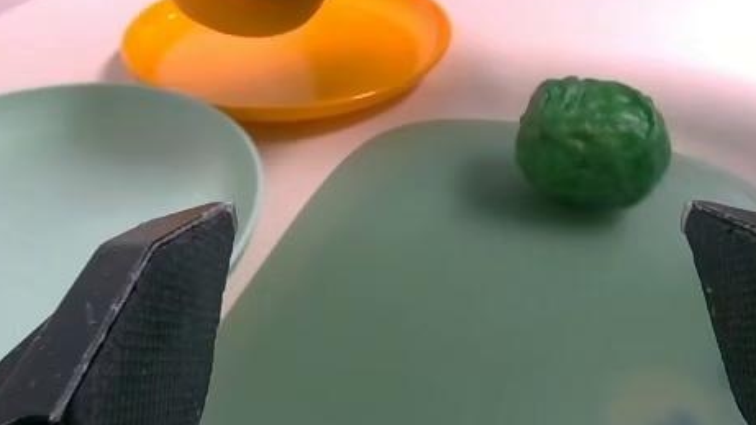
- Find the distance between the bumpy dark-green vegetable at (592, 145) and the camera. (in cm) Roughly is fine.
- The camera is 25 cm from the bumpy dark-green vegetable at (592, 145).
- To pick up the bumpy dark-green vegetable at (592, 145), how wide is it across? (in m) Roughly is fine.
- I'd estimate 0.06 m.
